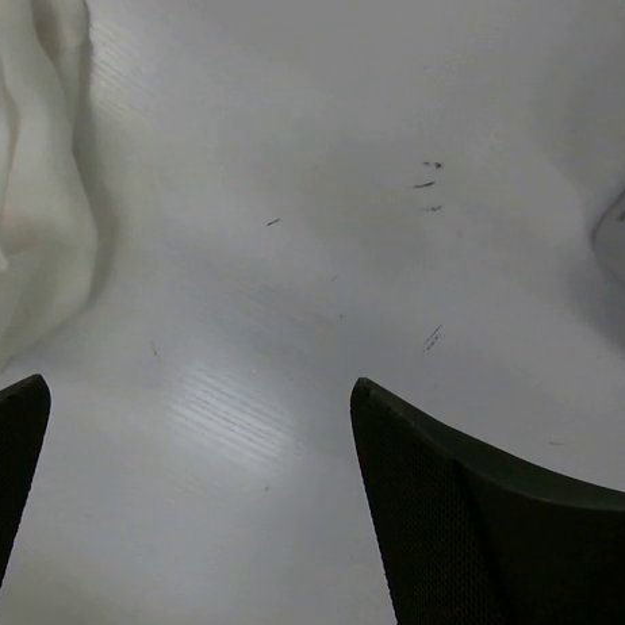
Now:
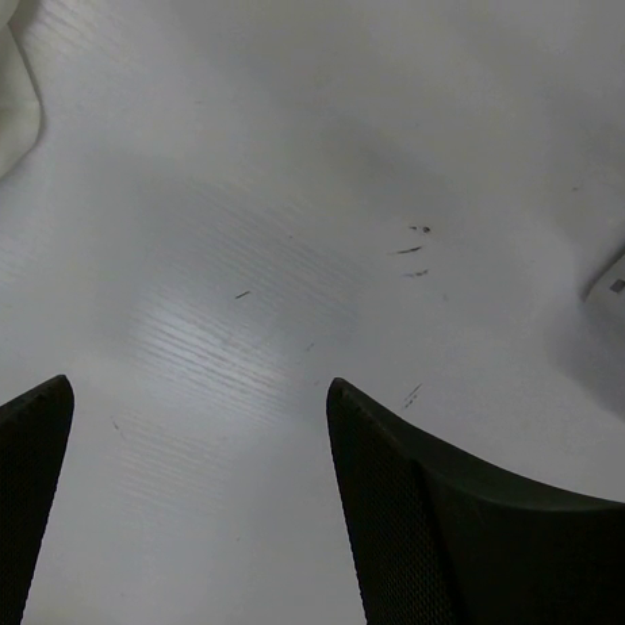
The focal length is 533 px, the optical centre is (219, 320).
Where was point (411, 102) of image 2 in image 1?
[418, 46]
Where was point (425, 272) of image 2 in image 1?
[439, 207]
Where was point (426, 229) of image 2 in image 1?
[438, 164]
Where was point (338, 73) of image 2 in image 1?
[354, 20]
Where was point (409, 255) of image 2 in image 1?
[423, 189]
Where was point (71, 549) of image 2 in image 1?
[104, 489]
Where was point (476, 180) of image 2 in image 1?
[481, 119]
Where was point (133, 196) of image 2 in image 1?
[179, 125]
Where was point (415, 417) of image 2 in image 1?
[438, 361]
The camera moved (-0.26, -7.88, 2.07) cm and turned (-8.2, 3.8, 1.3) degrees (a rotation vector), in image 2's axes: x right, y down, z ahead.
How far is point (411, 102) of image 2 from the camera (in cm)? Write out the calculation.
In image 1: (418, 46)
Lens distortion: small
With the camera's turn undone = (418, 46) rotated by (8.2, -3.8, -1.3) degrees = (387, -55)
Shift in y = -55 - 102 = -157 px
Pixels from centre = -55 - 320 = -375 px
Depth = (focal length * move down - pixels from centre * move ahead) / shift = (533 * (-7.88) - (-375) * 2.07) / (-157) = (-4200.04 - (-776.25)) / (-157) = -3423.79 / (-157) = 21.8 cm
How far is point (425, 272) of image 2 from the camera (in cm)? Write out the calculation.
In image 1: (439, 207)
Lens distortion: small
With the camera's turn undone = (439, 207) rotated by (8.2, -3.8, -1.3) degrees = (403, 123)
Shift in y = 123 - 272 = -149 px
Pixels from centre = 123 - 320 = -197 px
Depth = (focal length * move down - pixels from centre * move ahead) / shift = (533 * (-7.88) - (-197) * 2.07) / (-149) = (-4200.04 - (-407.79)) / (-149) = -3792.25 / (-149) = 25.5 cm
